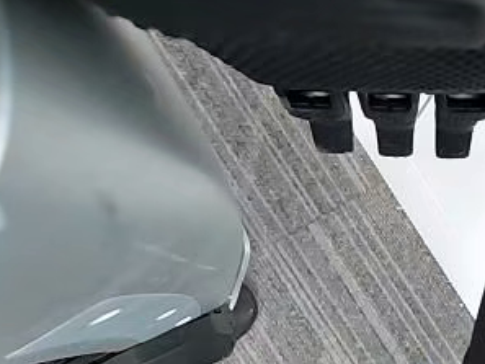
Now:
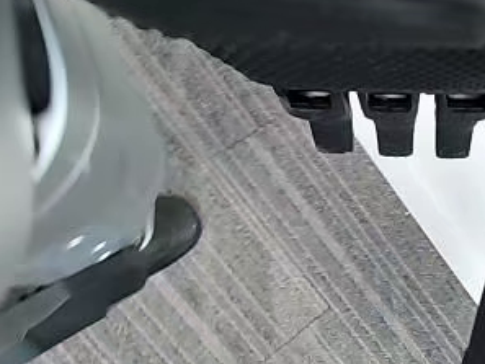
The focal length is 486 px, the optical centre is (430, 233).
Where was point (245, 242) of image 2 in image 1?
[299, 328]
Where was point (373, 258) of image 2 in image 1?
[425, 352]
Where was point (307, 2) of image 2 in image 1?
on the gripper
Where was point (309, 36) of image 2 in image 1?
on the gripper
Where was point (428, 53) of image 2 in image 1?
on the gripper
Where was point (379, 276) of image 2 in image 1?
out of view
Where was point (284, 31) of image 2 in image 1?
on the gripper
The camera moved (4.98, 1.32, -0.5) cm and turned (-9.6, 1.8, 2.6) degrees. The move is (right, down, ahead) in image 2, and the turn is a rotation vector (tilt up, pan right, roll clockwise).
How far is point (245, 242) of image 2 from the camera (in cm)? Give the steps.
Same point in image 1: (299, 328)
Lens distortion: small
Without the rotation = (299, 328) rotated by (9.6, -1.8, -2.6) degrees = (288, 252)
Disparity in x = 288 - 245 = 43 px
Pixels from centre = 288 - 430 = -142 px
Depth = (focal length · move right - pixels from centre · move ahead) / disparity = (486 · 4.98 - (-142) · (-0.5)) / 43 = (2420.28 - 71) / 43 = 2349.28 / 43 = 54.6 cm
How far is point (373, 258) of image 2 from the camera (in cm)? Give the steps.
Same point in image 1: (425, 352)
Lens distortion: small
Without the rotation = (425, 352) rotated by (9.6, -1.8, -2.6) degrees = (413, 269)
Disparity in x = 413 - 373 = 40 px
Pixels from centre = 413 - 430 = -17 px
Depth = (focal length · move right - pixels from centre · move ahead) / disparity = (486 · 4.98 - (-17) · (-0.5)) / 40 = (2420.28 - 8.5) / 40 = 2411.78 / 40 = 60.3 cm
